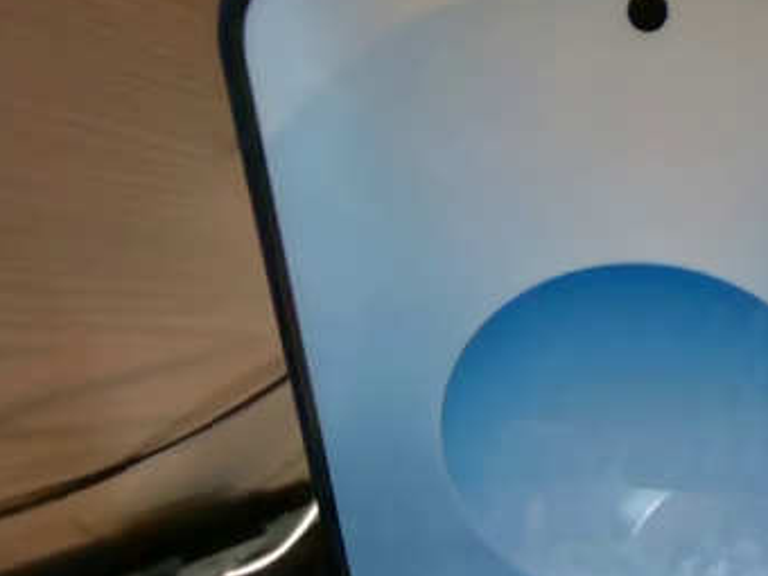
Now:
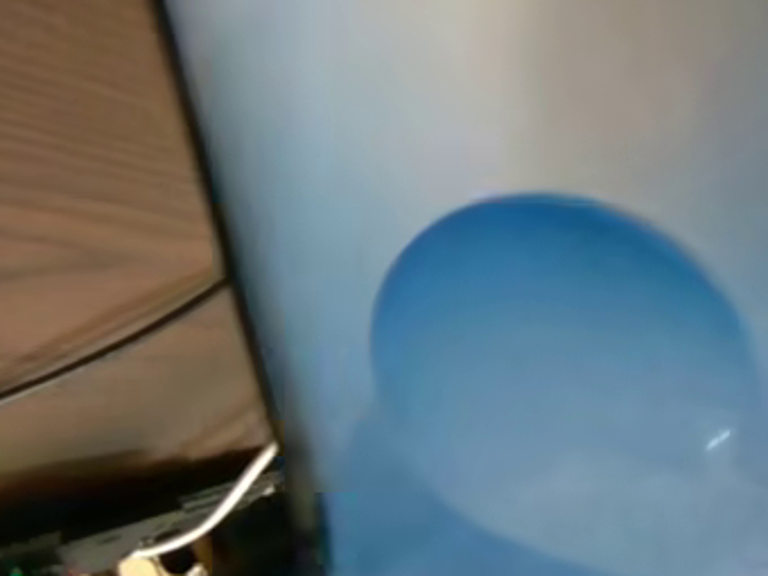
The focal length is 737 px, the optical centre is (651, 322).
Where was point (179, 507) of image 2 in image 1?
[263, 532]
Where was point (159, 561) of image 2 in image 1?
out of view
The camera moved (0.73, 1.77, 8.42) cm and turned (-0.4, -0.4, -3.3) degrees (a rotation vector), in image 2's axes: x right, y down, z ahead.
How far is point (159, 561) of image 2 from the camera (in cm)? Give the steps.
In image 1: out of view, so can't triangulate
Depth ≈ 47.0 cm
